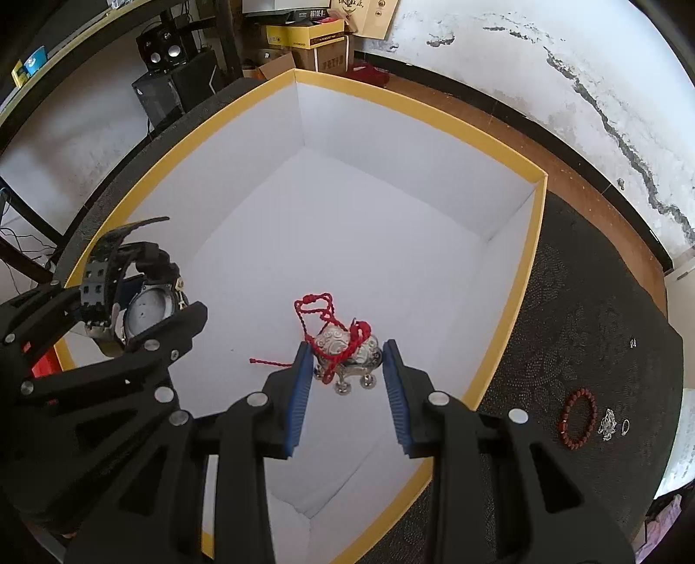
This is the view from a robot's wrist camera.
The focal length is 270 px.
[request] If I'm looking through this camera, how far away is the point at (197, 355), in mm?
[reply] 195 mm
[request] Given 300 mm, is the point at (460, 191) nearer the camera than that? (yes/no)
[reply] yes
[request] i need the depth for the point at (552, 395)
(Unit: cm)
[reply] 18.5 cm
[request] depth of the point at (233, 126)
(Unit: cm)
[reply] 18.0 cm
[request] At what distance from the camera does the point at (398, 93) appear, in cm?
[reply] 108.9 cm
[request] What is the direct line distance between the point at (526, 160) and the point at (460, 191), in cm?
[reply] 7.4 cm
